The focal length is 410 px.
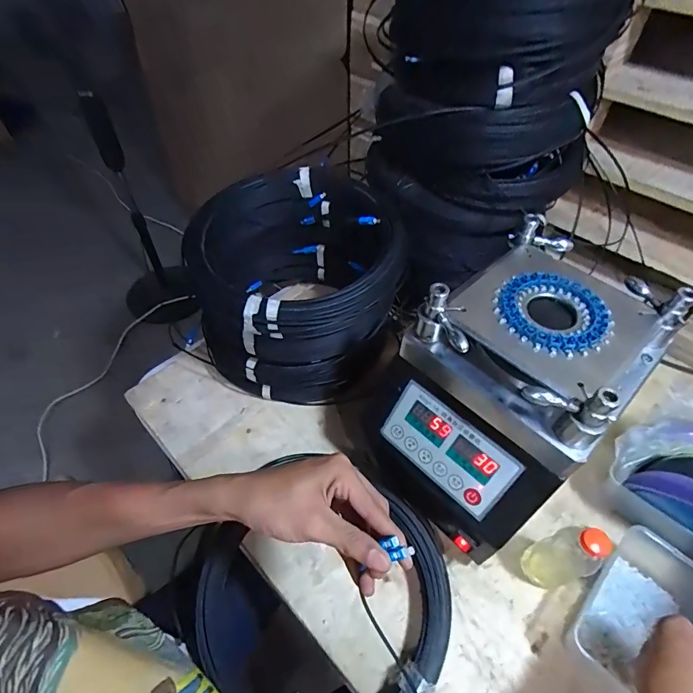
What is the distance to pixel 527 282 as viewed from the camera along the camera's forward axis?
0.467 metres

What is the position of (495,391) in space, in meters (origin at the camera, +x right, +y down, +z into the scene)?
(0.150, 0.046, 0.420)

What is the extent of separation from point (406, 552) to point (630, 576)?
15.96 inches

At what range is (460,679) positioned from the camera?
45.2 cm

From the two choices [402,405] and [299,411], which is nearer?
[402,405]

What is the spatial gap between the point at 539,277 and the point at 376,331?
0.224m

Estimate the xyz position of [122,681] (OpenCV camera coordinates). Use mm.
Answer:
(-147, 219, 255)

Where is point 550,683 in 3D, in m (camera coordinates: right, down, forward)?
(0.226, 0.376, 0.447)

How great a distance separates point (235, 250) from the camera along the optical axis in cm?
77.2

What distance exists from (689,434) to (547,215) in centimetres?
47.4

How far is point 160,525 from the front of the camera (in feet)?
1.108

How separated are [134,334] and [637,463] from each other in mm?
1808

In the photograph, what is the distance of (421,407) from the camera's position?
48.5cm

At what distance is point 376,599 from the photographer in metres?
0.499

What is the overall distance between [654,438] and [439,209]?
1.465 ft

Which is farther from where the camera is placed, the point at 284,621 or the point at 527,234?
the point at 284,621

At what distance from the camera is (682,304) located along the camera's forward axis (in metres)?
0.432

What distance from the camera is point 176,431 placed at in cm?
63.9

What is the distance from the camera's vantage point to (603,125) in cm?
86.0

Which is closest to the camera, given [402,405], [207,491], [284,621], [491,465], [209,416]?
[207,491]

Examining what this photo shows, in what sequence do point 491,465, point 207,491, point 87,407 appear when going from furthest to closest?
point 87,407 → point 491,465 → point 207,491

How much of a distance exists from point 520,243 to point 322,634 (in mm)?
530

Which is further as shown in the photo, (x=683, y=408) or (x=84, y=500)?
(x=683, y=408)
